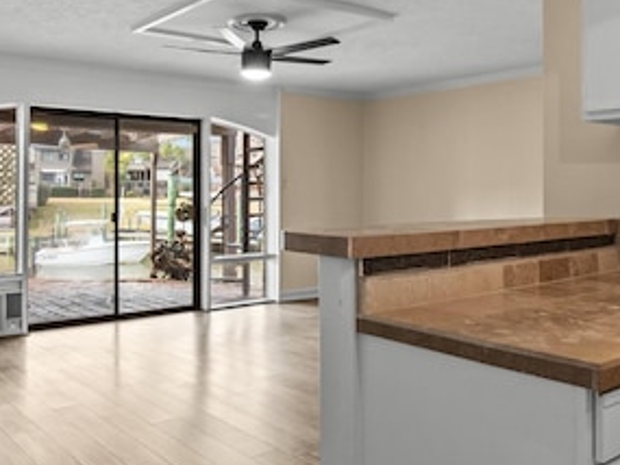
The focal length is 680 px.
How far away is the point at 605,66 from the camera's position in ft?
8.71

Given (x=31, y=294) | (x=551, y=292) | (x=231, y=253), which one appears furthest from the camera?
(x=231, y=253)

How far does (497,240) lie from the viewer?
2256mm

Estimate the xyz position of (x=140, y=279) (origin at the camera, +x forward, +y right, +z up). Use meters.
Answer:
(7.04, -1.80, -0.49)

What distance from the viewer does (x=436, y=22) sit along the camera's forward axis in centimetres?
504

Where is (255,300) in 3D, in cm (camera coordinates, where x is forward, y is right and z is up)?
(789, -65, -79)

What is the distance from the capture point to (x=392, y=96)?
27.1 ft

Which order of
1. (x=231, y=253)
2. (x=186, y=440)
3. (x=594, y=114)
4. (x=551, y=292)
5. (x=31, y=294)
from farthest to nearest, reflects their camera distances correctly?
(x=231, y=253), (x=31, y=294), (x=186, y=440), (x=594, y=114), (x=551, y=292)

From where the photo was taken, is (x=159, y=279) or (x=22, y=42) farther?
(x=159, y=279)

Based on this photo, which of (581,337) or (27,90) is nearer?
(581,337)

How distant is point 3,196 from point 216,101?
2468 mm

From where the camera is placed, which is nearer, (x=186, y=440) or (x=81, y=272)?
(x=186, y=440)

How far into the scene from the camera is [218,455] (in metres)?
3.30

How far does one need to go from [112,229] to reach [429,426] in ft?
18.1

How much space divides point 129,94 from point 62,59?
0.80 m

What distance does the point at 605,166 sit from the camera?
297cm

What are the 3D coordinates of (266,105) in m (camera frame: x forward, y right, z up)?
(7.76, -0.52, 1.48)

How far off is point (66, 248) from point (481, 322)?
554 centimetres

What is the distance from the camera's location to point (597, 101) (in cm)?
269

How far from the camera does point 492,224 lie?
2343 mm

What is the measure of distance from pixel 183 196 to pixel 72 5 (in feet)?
10.5

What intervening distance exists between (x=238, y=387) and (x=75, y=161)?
10.6 feet

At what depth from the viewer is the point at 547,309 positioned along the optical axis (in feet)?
6.48
